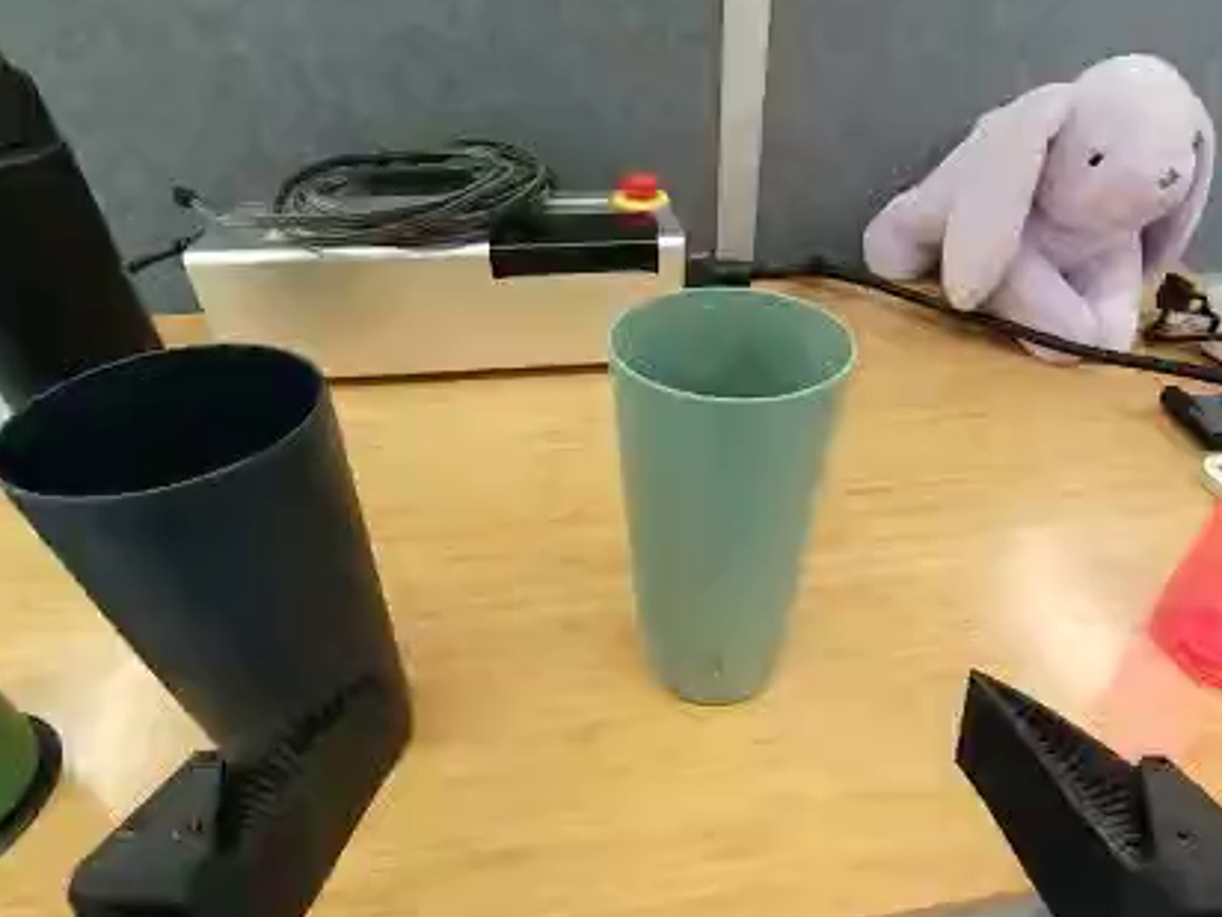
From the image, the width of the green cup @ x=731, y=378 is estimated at 2.7 in.
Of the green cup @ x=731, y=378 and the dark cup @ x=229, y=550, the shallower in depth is the dark cup.
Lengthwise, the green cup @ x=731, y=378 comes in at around 6.9 in.
